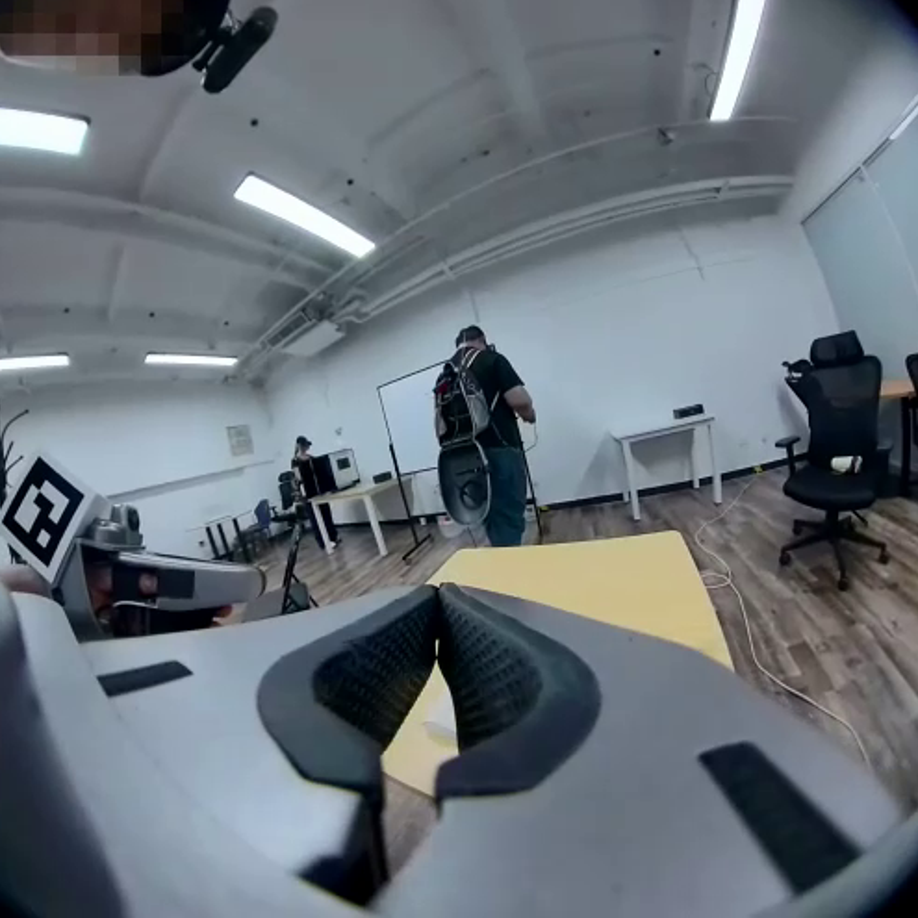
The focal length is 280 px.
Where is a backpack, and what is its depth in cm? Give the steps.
Position in the image: (462, 408)
Edges: (453, 359), (472, 439)
Size in the image = sqrt((472 - 453)**2 + (439 - 359)**2) = 82 px
True size ~ 48.7 cm
Distance from the camera = focal length * true size / size in the image = 280 * 48.7 / 82 = 166.3 cm
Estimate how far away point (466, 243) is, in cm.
295.9
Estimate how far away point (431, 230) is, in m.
2.792
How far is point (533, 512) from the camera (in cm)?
293.3
